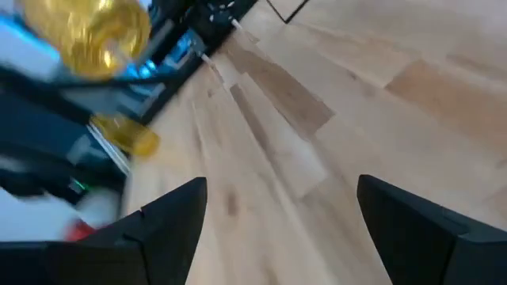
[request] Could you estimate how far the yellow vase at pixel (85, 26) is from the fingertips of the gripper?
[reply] The yellow vase at pixel (85, 26) lies roughly 155 millimetres from the fingertips.
